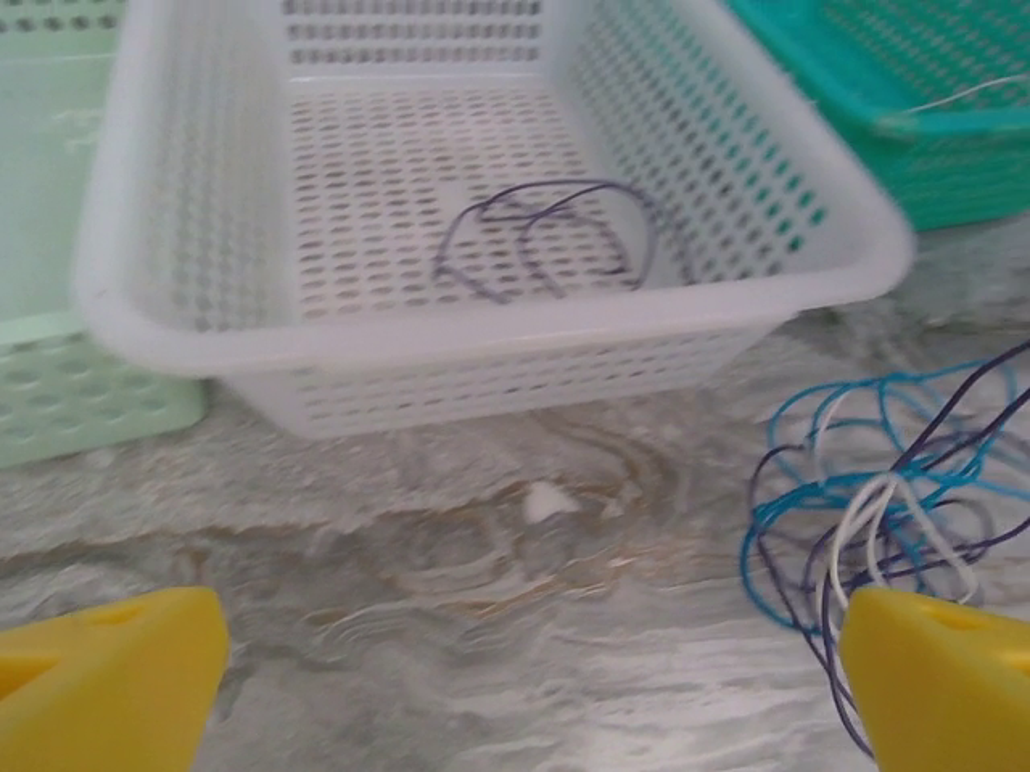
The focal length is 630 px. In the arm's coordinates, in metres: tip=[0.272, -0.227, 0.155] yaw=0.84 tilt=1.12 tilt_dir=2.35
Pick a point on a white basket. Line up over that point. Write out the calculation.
White basket: at (295, 145)
Spot straight below the gripper: (477, 763)
Offset right in the picture: about -0.124 m
Offset up in the picture: about 0.311 m
Picture right, in the arm's axes = (cos(yaw), sin(yaw)) = (cos(0.84), sin(0.84)) = (0.667, 0.745)
Picture up, in the arm's axes = (-sin(yaw), cos(yaw)) = (-0.745, 0.667)
Move = offset right * picture right + offset up * picture up = -0.124 * (0.667, 0.745) + 0.311 * (-0.745, 0.667) = (-0.314, 0.115) m
Target = tip + move = (0.272, -0.227) + (-0.314, 0.115) = (-0.042, -0.112) m
Length of the move = sqrt((-0.314)^2 + 0.115^2) = 0.334 m
Lined up to begin with (within 0.02 m)? 0.334 >= 0.02, so no
